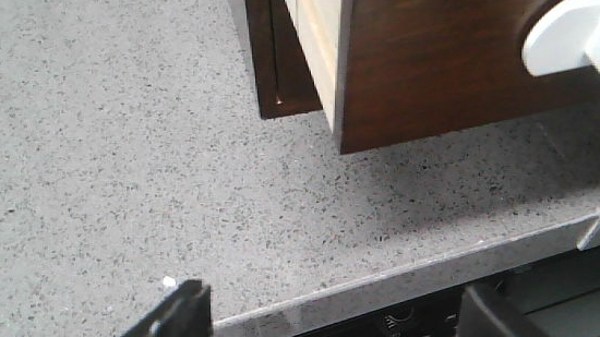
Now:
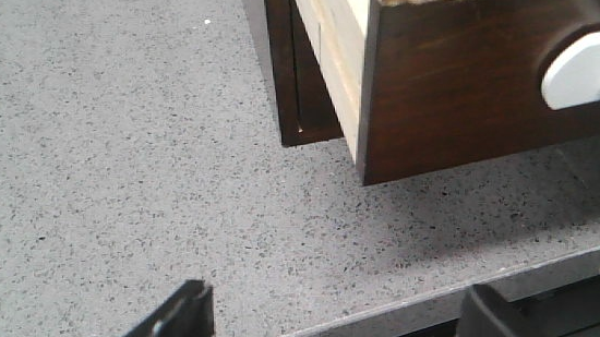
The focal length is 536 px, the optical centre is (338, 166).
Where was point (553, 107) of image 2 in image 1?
[534, 74]
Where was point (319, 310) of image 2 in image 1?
[296, 282]
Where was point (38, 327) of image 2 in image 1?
[8, 301]
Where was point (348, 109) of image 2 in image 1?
[325, 75]
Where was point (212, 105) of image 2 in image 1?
[188, 75]
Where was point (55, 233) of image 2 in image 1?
[24, 206]
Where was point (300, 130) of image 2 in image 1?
[279, 101]
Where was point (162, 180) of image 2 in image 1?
[136, 152]
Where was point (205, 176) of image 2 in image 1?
[181, 148]
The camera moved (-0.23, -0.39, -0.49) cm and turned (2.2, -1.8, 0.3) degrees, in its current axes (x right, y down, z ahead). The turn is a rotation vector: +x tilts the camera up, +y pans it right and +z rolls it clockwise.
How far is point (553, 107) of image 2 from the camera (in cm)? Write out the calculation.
Same point in image 1: (534, 74)
Lens distortion: small
Corrected for the turn = (534, 74) rotated by (-2.2, 1.8, -0.3) degrees = (552, 93)
Shift in y = 93 - 107 = -14 px
Pixels from centre = 93 - 166 = -73 px
Depth = (focal length * move down - pixels from centre * move ahead) / shift = (536 * (-0.39) - (-73) * (-0.49)) / (-14) = (-209.04 - 35.77) / (-14) = -244.81 / (-14) = 17.5 cm
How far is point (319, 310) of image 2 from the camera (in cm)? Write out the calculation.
Same point in image 1: (296, 282)
Lens distortion: small
Corrected for the turn = (296, 282) rotated by (-2.2, 1.8, -0.3) degrees = (313, 304)
Shift in x = 313 - 319 = -6 px, too small to triangulate
Estimated depth ~ 28.1 cm
